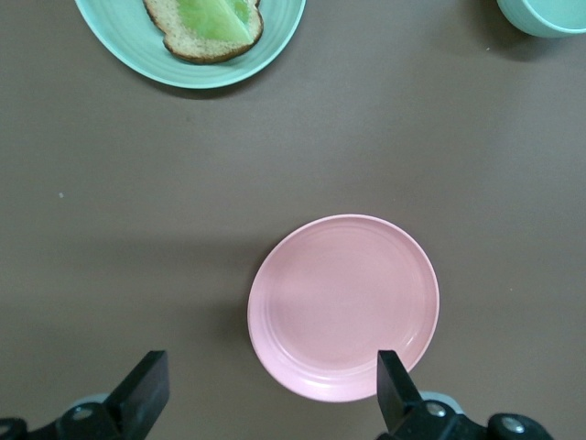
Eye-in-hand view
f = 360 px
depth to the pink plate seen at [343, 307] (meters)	0.38
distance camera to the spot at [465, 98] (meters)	0.37
